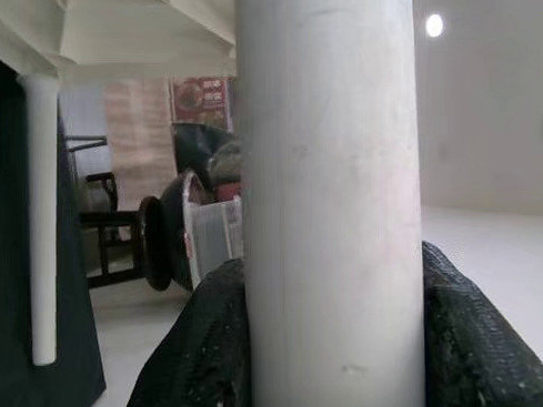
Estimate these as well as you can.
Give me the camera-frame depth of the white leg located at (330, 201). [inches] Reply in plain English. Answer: It's roughly 2.5 in from the lens.
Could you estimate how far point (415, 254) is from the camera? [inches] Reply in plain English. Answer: The depth is 2.7 in.
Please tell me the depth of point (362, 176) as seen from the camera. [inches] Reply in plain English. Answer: 2.5 in.
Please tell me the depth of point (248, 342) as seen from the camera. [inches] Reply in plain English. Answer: It's roughly 2.7 in from the lens.
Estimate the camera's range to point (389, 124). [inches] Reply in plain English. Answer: Approximately 2.5 in.
